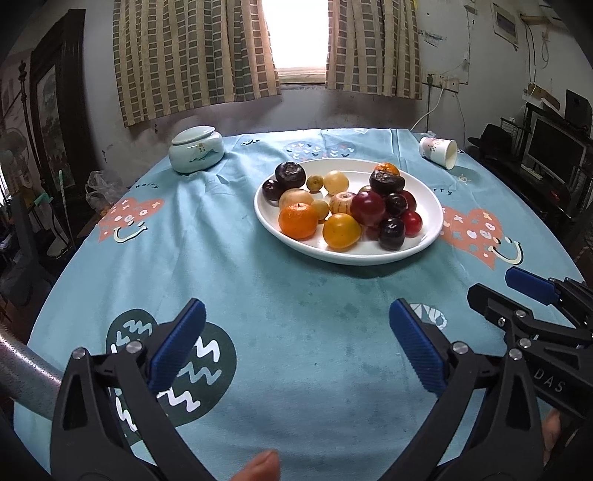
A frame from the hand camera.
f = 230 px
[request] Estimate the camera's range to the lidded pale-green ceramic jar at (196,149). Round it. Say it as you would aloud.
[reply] forty-three centimetres
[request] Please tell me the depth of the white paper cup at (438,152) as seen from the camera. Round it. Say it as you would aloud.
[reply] forty-two centimetres
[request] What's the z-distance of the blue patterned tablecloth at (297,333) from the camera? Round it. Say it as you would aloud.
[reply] nineteen centimetres
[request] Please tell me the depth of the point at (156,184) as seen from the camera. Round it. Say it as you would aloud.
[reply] forty-three centimetres
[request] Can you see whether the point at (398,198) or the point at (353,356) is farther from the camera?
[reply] the point at (398,198)
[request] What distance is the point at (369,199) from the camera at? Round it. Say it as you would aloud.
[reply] twenty-three centimetres
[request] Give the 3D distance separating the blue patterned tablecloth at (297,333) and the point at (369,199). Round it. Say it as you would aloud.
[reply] fifteen centimetres
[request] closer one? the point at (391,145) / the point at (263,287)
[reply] the point at (263,287)
